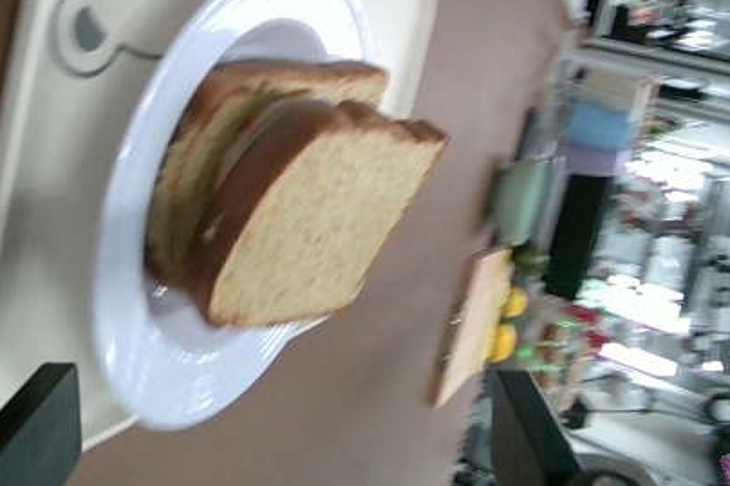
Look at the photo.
**Question:** Side offset from my fingertips to the plate at [176, 369] in centimetres?
**Answer:** Left by 6.0 cm.

**Question:** How much reach is still needed along the approach axis to get level with the plate at [176, 369] in centimetres?
**Answer:** About 14.2 cm.

**Question:** What's the end-effector-frame vertical offset between the gripper's line and the bread at [300, 215] in centimetres?
**Answer:** Up by 1.8 cm.

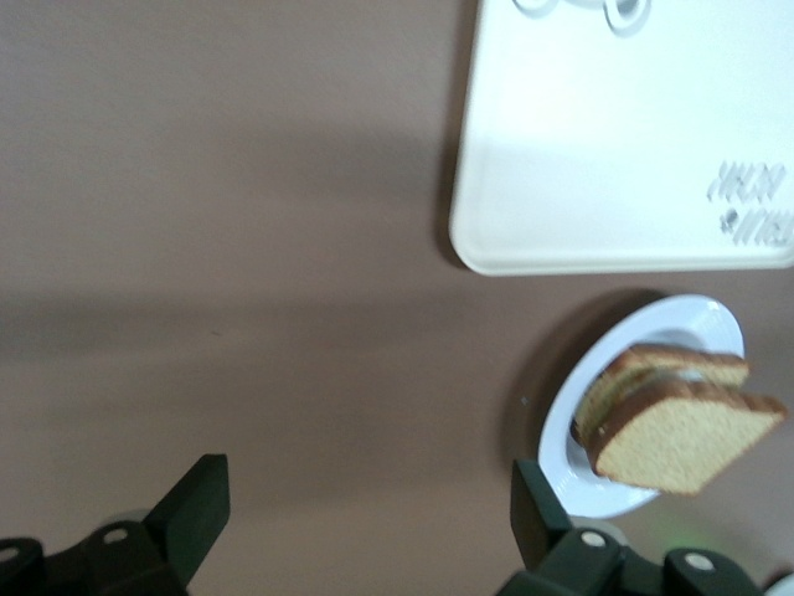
**Question:** Side offset from my fingertips to the plate at [692, 322] in centimetres?
**Answer:** Right by 24.7 cm.

**Question:** How much reach is still needed along the approach axis to get level with the bread at [676, 431] in centimetres?
**Answer:** About 19.6 cm.

**Question:** What's the end-effector-frame vertical offset between the gripper's line and the plate at [692, 322] in centimetres?
**Answer:** Up by 2.7 cm.

